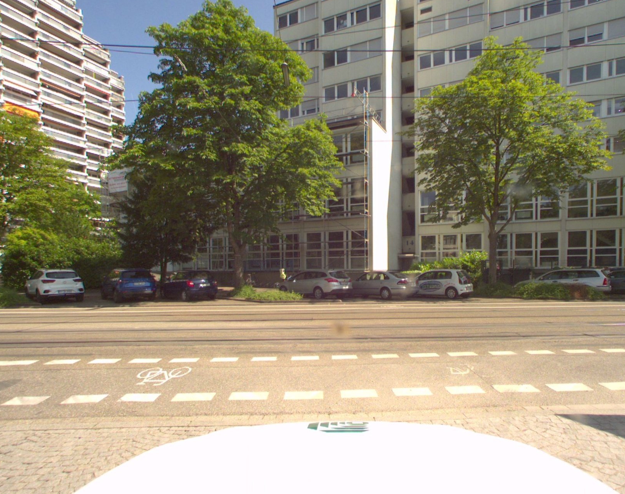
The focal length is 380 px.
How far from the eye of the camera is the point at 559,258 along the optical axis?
2805cm

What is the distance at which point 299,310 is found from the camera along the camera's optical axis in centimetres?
1368

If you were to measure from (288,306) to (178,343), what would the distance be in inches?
318

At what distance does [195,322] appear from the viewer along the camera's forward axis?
36.1ft

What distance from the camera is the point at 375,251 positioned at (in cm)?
2661

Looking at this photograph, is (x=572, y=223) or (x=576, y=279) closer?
(x=576, y=279)

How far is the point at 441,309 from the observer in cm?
1295

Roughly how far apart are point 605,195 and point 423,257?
45.2 feet

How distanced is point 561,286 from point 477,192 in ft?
19.4

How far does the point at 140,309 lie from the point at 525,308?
14.7 metres

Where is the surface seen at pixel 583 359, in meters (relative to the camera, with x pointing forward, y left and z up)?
(5.81, -4.47, -1.83)

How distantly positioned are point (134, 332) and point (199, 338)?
2140 millimetres

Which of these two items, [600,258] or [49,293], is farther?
[600,258]

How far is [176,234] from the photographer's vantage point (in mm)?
21782

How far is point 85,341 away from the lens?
841 cm

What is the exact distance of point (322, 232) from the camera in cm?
2815

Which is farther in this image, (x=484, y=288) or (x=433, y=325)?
(x=484, y=288)

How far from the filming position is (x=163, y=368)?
6.10 meters

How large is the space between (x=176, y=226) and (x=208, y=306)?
697cm

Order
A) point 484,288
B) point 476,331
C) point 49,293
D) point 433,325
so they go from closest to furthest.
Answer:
point 476,331 → point 433,325 → point 49,293 → point 484,288

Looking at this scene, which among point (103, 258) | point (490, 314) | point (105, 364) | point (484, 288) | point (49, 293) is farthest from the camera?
point (103, 258)

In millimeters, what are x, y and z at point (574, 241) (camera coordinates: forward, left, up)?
(31287, -22591, 422)

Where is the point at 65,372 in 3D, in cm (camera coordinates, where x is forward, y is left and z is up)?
(603, 391, -198)
